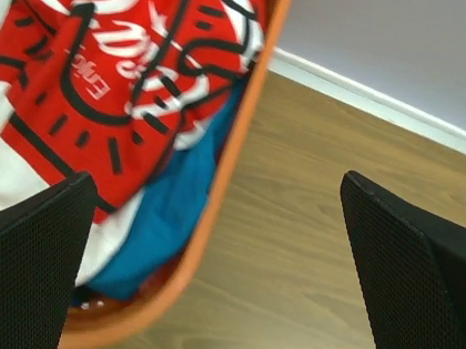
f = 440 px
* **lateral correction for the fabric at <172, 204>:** left by 1.3 inches
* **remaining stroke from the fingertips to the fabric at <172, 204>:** 2.4 inches
